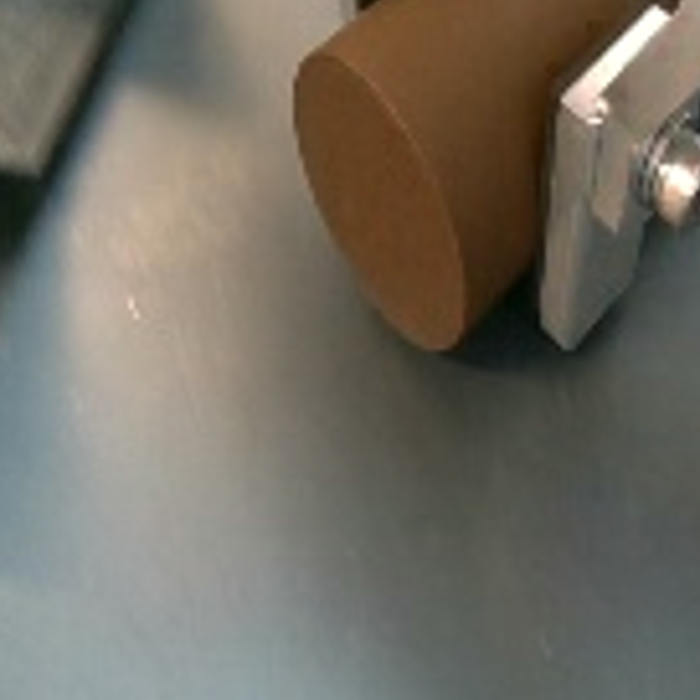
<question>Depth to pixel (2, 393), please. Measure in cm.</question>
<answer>Around 15 cm</answer>
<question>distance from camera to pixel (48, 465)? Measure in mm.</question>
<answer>Around 139 mm</answer>
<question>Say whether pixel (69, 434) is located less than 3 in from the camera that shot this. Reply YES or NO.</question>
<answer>NO</answer>
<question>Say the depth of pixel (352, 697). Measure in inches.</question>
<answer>Around 5 in</answer>
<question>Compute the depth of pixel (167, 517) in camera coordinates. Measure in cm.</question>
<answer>Around 13 cm</answer>
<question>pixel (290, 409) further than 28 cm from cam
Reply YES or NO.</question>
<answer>NO</answer>
